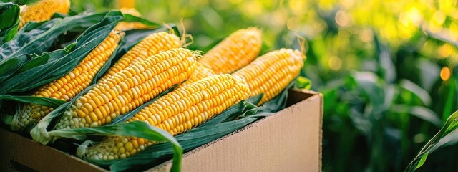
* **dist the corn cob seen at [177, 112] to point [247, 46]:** 25.4 cm
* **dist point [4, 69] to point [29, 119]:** 7.3 cm
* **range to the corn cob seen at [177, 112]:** 83.5 cm
